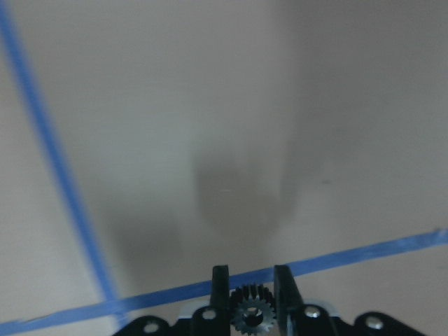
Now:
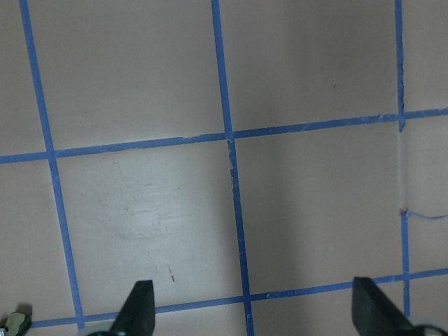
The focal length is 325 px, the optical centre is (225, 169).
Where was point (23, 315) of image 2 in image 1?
out of view
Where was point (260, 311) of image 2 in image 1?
out of view
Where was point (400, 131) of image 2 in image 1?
out of view
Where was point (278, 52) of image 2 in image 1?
[287, 128]
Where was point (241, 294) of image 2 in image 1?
out of view
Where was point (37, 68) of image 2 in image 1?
out of view
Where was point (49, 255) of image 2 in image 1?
out of view
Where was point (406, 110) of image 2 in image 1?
out of view
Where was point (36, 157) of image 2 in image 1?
out of view
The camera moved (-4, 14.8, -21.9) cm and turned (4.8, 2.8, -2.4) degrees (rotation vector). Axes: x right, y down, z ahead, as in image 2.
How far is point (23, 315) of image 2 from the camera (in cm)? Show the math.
In image 1: out of view, so can't triangulate
Depth by eye ≈ 43.8 cm
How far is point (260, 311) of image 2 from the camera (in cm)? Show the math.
In image 1: out of view, so can't triangulate
Depth by eye ≈ 48.1 cm
